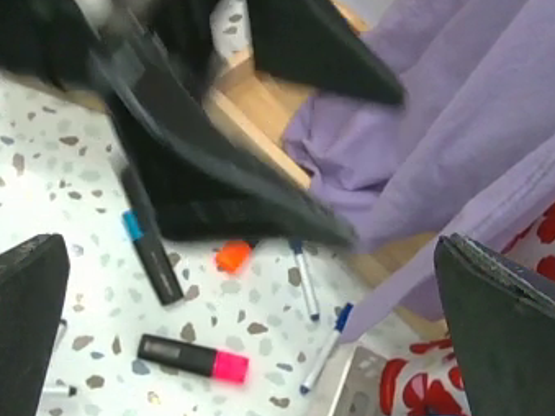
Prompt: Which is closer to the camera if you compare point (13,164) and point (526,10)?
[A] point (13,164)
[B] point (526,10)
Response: B

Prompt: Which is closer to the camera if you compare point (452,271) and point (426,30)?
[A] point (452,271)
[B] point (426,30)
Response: A

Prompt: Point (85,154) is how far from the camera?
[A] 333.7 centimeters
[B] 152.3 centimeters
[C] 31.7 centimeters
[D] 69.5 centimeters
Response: D

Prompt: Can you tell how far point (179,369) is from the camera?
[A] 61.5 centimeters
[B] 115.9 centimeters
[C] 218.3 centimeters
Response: A

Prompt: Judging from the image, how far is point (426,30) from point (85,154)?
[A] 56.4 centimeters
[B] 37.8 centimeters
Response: B

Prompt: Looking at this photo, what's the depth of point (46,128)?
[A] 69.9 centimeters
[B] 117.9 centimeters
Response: A

